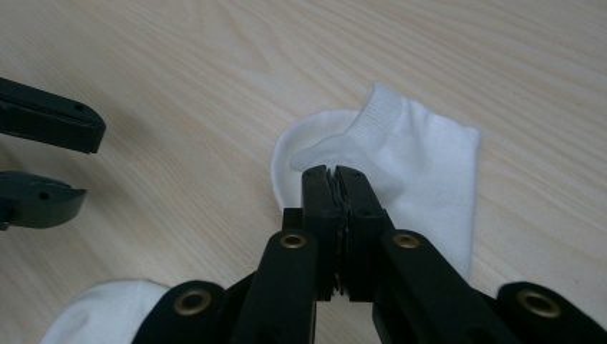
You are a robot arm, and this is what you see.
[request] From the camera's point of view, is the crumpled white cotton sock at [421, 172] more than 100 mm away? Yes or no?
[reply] Yes.
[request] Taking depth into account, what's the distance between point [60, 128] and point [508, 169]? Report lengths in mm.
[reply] 208
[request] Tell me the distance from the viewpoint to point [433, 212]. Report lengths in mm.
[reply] 139
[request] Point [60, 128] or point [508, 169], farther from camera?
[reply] point [508, 169]
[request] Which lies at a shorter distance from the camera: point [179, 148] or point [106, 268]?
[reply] point [106, 268]
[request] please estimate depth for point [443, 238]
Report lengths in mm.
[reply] 133
